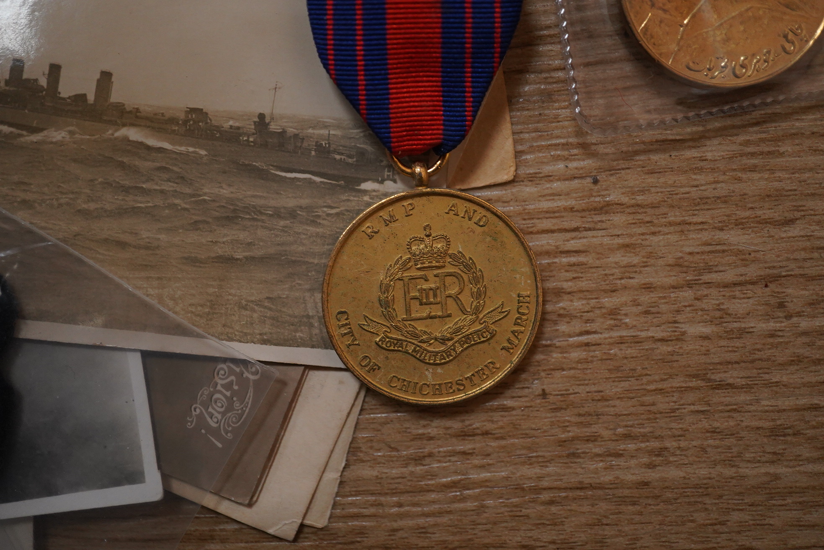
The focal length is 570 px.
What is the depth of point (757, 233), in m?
0.099
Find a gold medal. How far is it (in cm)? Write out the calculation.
Pixel: (432, 294)
Endpoints: (427, 402), (441, 157)
Size in pixels = √((441 − 427)² + (402 − 157)²) = 245 px
Physical size ≈ 4.0 cm
Distance = focal length × physical size ÷ size in pixels = 570 × 4.0 ÷ 245 = 9.3 cm
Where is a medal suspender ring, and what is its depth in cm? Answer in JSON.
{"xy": [418, 169], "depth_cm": 9.5}
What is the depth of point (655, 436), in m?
0.098
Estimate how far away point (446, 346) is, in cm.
9.3
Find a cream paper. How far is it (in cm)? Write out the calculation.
Pixel: (333, 470)
Endpoints: (313, 526), (364, 386)
Size in pixels = √((364 − 313)² + (526 − 386)²) = 149 px
Physical size ≈ 2.5 cm
Distance = focal length × physical size ÷ size in pixels = 570 × 2.5 ÷ 149 = 9.6 cm
